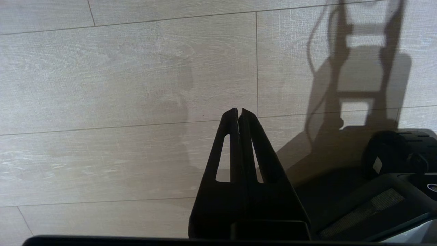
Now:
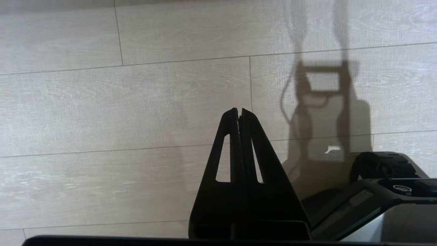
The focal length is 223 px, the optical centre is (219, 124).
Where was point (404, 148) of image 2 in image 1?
[431, 123]
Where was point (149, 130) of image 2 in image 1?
[136, 106]
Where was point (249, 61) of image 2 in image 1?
[255, 18]
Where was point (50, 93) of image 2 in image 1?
[10, 62]
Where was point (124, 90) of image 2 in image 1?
[101, 58]
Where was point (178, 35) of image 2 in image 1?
out of view
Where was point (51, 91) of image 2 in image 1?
[11, 60]
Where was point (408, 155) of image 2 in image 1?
[435, 132]
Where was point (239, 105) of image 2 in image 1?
[242, 75]
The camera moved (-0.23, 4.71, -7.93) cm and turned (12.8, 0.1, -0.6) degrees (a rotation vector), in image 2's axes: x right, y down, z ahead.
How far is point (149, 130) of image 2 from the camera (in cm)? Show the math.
In image 1: (136, 106)
Lens distortion: small
Corrected for the turn = (136, 106) rotated by (-12.8, -0.1, 0.6) degrees = (135, 155)
Disparity in y = 155 - 130 = 25 px
Pixels from centre = 155 - 124 = 31 px
Depth = (focal length * move down - pixels from centre * move ahead) / disparity = (223 * 4.71 - 31 * (-7.93)) / 25 = (1050.33 - (-245.83)) / 25 = 1296.16 / 25 = 51.8 cm
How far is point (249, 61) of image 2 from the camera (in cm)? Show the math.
In image 1: (255, 18)
Lens distortion: small
Corrected for the turn = (255, 18) rotated by (-12.8, -0.1, 0.6) degrees = (253, 74)
Disparity in y = 74 - 61 = 13 px
Pixels from centre = 74 - 124 = -50 px
Depth = (focal length * move down - pixels from centre * move ahead) / disparity = (223 * 4.71 - (-50) * (-7.93)) / 13 = (1050.33 - 396.5) / 13 = 653.83 / 13 = 50.3 cm
